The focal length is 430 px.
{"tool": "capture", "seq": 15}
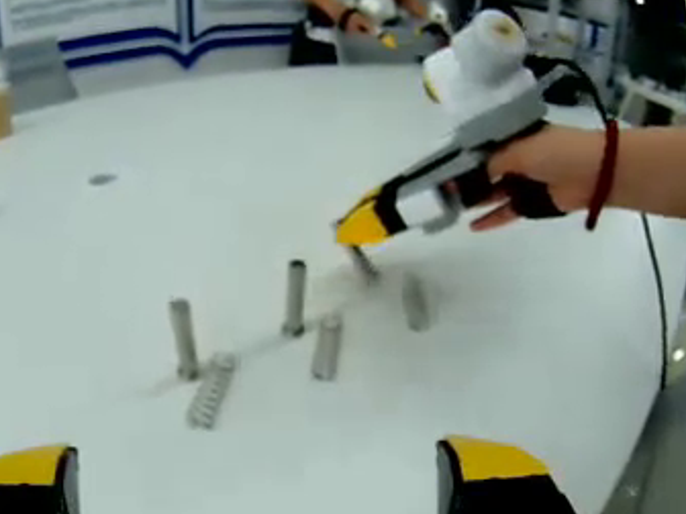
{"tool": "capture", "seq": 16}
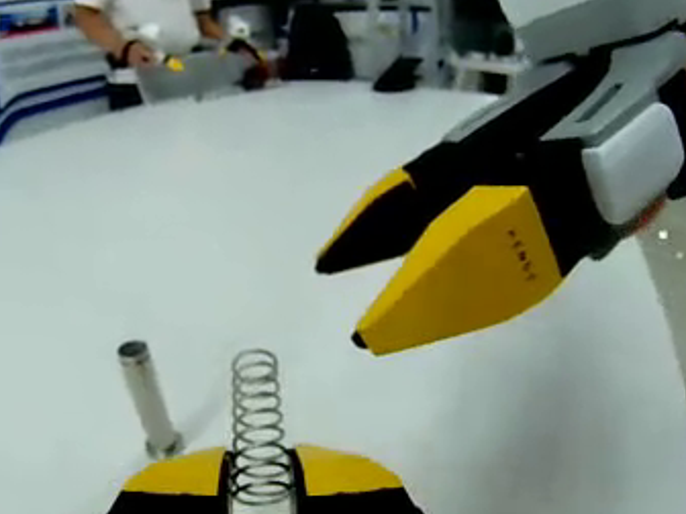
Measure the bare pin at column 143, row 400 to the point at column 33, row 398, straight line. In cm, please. 9.3 cm
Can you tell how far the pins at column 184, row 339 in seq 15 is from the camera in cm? 23.7 cm
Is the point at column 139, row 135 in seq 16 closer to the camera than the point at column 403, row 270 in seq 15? no
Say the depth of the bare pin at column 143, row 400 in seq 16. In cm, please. 14.3 cm
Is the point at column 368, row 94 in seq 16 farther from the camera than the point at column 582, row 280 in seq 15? yes
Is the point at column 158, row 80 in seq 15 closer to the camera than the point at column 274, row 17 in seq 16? yes
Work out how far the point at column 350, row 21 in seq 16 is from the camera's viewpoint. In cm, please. 291.7 cm
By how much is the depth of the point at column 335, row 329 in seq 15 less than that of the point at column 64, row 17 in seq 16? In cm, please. 140.6 cm
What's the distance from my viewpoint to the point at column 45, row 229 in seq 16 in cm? 36.0 cm
